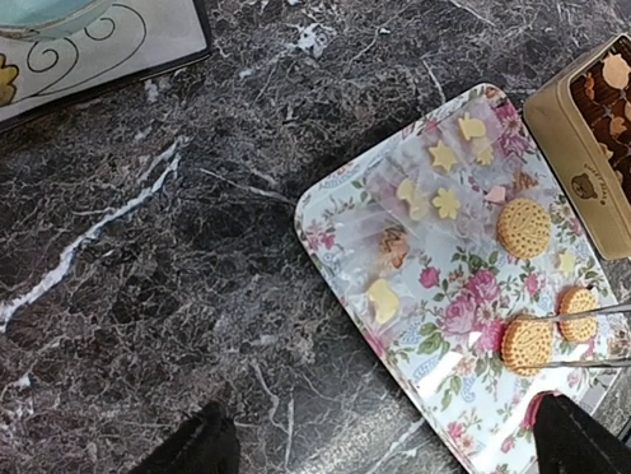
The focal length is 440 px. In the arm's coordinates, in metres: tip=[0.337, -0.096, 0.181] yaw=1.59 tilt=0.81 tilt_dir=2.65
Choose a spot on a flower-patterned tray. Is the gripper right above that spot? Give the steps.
Flower-patterned tray: at (458, 284)
Where the gripper would land: (259, 357)
Error right in the picture ≈ 0.138 m
Error up in the picture ≈ 0.044 m
Picture right, in the arm's axes = (cos(yaw), sin(yaw)) = (cos(1.59), sin(1.59)) = (-0.019, 1.000)
Picture up, in the arm's axes = (-sin(yaw), cos(yaw)) = (-1.000, -0.019)
Move = error right * picture right + error up * picture up = 0.138 * (-0.019, 1.000) + 0.044 * (-1.000, -0.019) = (-0.047, 0.137) m
New position = tip + move = (0.337, -0.096) + (-0.047, 0.137) = (0.290, 0.041) m
Length of the move = sqrt((-0.047)^2 + 0.137^2) = 0.145 m
Lined up (within 0.02 m)? 0.145 >= 0.02, so no
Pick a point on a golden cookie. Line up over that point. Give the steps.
Golden cookie: at (523, 224)
Where the gripper would land: (259, 357)
Error right in the picture ≈ 0.194 m
Error up in the picture ≈ 0.088 m
Picture right, in the arm's axes = (cos(yaw), sin(yaw)) = (cos(1.59), sin(1.59)) = (-0.019, 1.000)
Picture up, in the arm's axes = (-sin(yaw), cos(yaw)) = (-1.000, -0.019)
Move = error right * picture right + error up * picture up = 0.194 * (-0.019, 1.000) + 0.088 * (-1.000, -0.019) = (-0.092, 0.192) m
New position = tip + move = (0.337, -0.096) + (-0.092, 0.192) = (0.245, 0.096) m
Length of the move = sqrt((-0.092)^2 + 0.192^2) = 0.213 m
Lined up before moving (within 0.02 m)? 0.213 >= 0.02, so no
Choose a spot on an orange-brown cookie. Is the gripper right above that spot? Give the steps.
Orange-brown cookie: at (576, 300)
Where the gripper would land: (259, 357)
Error right in the picture ≈ 0.258 m
Error up in the picture ≈ 0.027 m
Picture right, in the arm's axes = (cos(yaw), sin(yaw)) = (cos(1.59), sin(1.59)) = (-0.019, 1.000)
Picture up, in the arm's axes = (-sin(yaw), cos(yaw)) = (-1.000, -0.019)
Move = error right * picture right + error up * picture up = 0.258 * (-0.019, 1.000) + 0.027 * (-1.000, -0.019) = (-0.032, 0.257) m
New position = tip + move = (0.337, -0.096) + (-0.032, 0.257) = (0.305, 0.161) m
Length of the move = sqrt((-0.032)^2 + 0.257^2) = 0.259 m
Lined up (within 0.02 m)? 0.259 >= 0.02, so no
